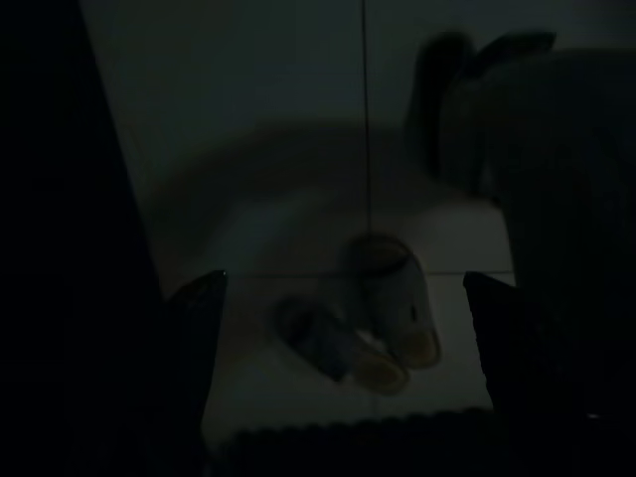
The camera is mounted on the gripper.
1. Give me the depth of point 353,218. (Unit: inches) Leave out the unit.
25.5
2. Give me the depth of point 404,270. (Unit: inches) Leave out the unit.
25.3
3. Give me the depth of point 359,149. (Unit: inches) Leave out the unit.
23.5
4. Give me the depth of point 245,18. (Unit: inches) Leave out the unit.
20.9
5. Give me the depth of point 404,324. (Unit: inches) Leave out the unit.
25.2
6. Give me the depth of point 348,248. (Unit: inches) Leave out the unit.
26.2
